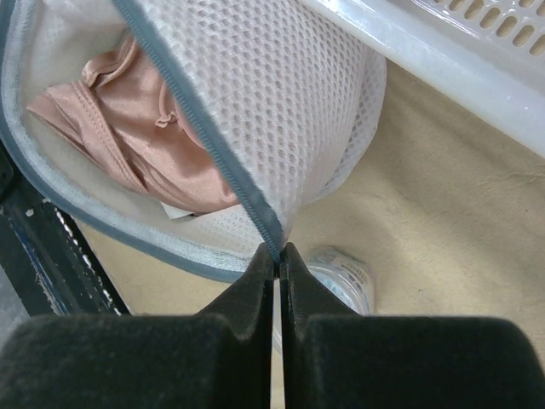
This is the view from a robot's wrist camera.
Say which is more distant from the camera: the spot at pixel (145, 169) or the spot at pixel (205, 36). Answer in a sentence.
Given the spot at pixel (145, 169) and the spot at pixel (205, 36), the farther one from the lens is the spot at pixel (145, 169).
What distance separates the spot at pixel (310, 86) from the camera? Round it. Answer in a sentence.
From where the picture was taken, the spot at pixel (310, 86) is about 13 centimeters away.
camera to the spot at pixel (404, 34) distance pls
Round it. Answer in a sentence.
From where the picture was taken, the spot at pixel (404, 34) is about 12 centimeters away.
How far does the camera sit from the spot at pixel (322, 313)? Round it. Answer in a sentence.
Along the camera's viewing axis, the spot at pixel (322, 313) is 8 centimeters out.
Give an estimate of the distance between the spot at pixel (100, 45) and the spot at pixel (90, 176). Round it. Answer in a sentence.
The spot at pixel (100, 45) and the spot at pixel (90, 176) are 7 centimeters apart.
Find the distance between the spot at pixel (145, 169) and the spot at pixel (310, 86). Round it. Answer in a sentence.
The actual distance between the spot at pixel (145, 169) and the spot at pixel (310, 86) is close to 10 centimeters.
